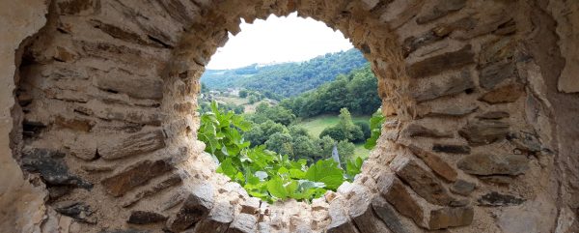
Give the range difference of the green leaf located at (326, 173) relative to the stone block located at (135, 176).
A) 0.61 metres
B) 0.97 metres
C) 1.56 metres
A
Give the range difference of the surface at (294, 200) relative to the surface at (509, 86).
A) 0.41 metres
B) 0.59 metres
A
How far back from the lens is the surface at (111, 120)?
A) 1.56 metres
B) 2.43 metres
A
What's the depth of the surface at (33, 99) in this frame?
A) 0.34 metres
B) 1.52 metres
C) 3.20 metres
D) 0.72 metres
B
